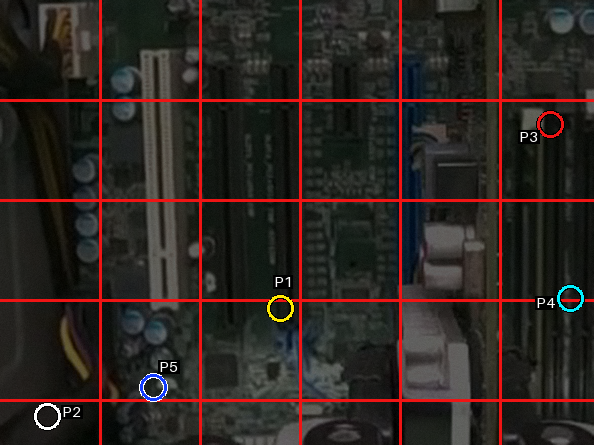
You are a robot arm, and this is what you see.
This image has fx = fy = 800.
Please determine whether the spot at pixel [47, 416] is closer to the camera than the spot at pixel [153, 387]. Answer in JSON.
{"result": true}

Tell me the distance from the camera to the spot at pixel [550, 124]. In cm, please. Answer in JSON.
{"result_cm": 24.9}

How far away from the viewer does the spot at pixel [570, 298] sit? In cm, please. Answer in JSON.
{"result_cm": 27.0}

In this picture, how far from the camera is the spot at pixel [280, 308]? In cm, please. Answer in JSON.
{"result_cm": 28.1}

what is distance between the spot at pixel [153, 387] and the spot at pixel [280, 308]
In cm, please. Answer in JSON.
{"result_cm": 5.4}

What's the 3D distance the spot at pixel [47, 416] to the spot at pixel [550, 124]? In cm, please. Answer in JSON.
{"result_cm": 17.2}

